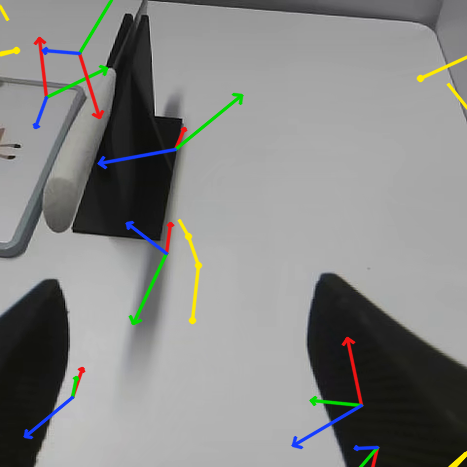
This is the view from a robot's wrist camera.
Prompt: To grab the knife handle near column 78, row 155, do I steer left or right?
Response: Left.

